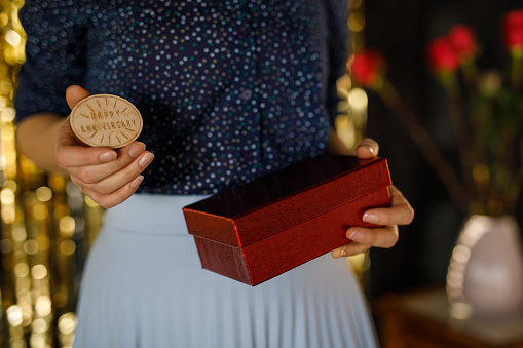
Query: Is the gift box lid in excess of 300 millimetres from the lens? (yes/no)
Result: Yes
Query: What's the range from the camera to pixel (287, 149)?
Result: It's about 743 millimetres away.
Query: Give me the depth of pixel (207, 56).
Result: I'd estimate 697 millimetres.
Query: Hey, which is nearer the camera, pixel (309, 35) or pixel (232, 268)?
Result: Pixel (232, 268), by the look of it.
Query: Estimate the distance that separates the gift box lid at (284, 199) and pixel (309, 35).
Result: roughly 199 millimetres
